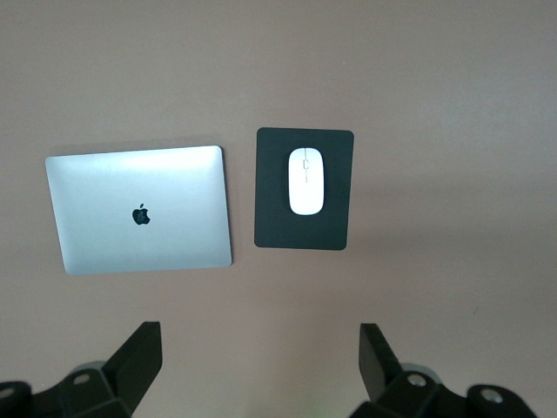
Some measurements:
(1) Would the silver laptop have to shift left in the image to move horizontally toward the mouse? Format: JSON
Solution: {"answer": "no"}
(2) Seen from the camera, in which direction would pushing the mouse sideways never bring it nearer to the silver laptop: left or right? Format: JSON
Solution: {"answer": "right"}
